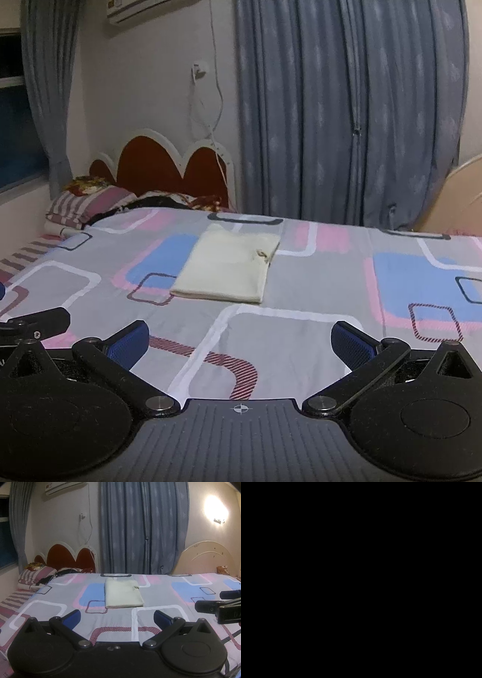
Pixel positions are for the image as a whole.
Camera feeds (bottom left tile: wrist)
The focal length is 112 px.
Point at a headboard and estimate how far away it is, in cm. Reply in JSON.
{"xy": [66, 556], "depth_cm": 172.0}
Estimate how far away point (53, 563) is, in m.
1.756
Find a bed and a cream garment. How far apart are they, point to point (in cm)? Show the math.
Bed: pixel (146, 616), depth ≈ 44.1 cm
Cream garment: pixel (123, 593), depth ≈ 57.5 cm
Gap across the image ≈ 12.5 cm
Depth gap = 57.5 − 44.1 = 13.4 cm
Straight-line distance = √(gap across the image² + depth gap²) = √(12.5² + 13.4²) = 18.3 cm
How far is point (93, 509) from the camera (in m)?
1.472
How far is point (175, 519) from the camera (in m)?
1.339
